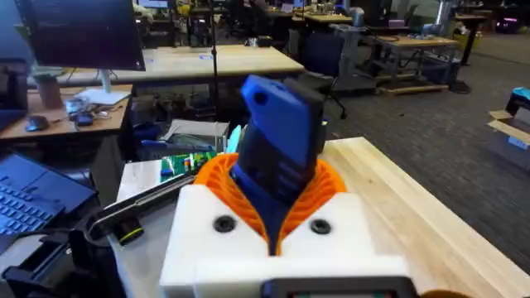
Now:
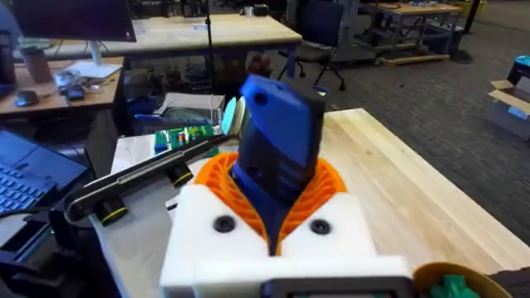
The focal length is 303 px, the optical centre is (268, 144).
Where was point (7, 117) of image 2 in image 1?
[17, 142]
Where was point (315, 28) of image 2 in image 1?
[317, 59]
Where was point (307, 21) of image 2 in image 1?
[309, 52]
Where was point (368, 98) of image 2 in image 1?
[368, 126]
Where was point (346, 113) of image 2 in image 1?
[347, 142]
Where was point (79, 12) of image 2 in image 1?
[93, 43]
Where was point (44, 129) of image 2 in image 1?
[52, 153]
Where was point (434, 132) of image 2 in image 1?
[435, 160]
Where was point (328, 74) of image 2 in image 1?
[329, 102]
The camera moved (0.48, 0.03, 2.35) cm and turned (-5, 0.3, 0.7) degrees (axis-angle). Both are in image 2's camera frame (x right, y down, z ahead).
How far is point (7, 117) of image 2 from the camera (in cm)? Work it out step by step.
Same point in image 1: (17, 142)
Lens distortion: small
Corrected for the turn = (17, 142) rotated by (5, -0.3, -0.7) degrees = (13, 119)
Shift in x = 13 - 7 = 6 px, too small to triangulate
Estimated depth ≈ 114.2 cm
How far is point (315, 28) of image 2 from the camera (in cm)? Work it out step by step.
Same point in image 1: (317, 59)
Lens distortion: small
Corrected for the turn = (317, 59) rotated by (5, -0.3, -0.7) degrees = (316, 29)
Shift in x = 316 - 315 = 1 px, too small to triangulate
Estimated depth ≈ 313.3 cm
